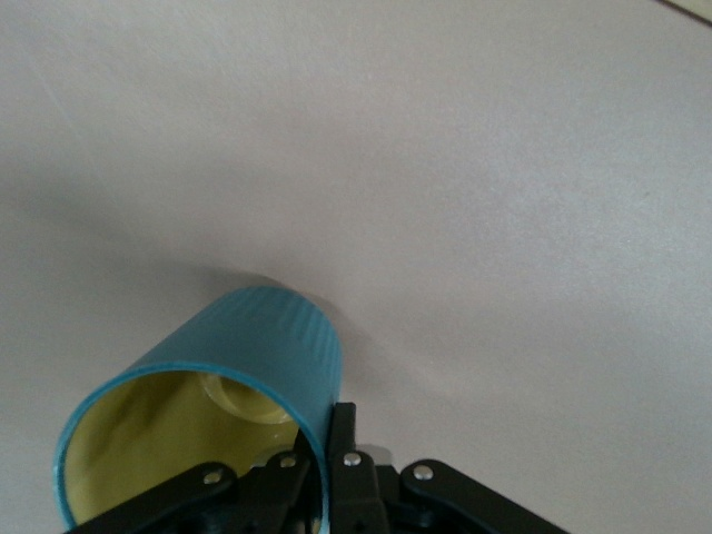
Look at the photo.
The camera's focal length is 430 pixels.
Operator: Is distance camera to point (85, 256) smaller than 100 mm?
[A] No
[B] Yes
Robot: [A] No
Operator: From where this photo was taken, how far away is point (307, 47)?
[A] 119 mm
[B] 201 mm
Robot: [B] 201 mm
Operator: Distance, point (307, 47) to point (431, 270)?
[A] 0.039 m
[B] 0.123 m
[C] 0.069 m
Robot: [B] 0.123 m
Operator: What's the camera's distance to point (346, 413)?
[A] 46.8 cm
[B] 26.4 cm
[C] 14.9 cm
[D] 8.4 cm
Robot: [C] 14.9 cm
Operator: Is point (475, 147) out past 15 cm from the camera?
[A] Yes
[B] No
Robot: [A] Yes
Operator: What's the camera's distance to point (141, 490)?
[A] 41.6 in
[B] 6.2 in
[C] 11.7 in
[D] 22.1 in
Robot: [B] 6.2 in
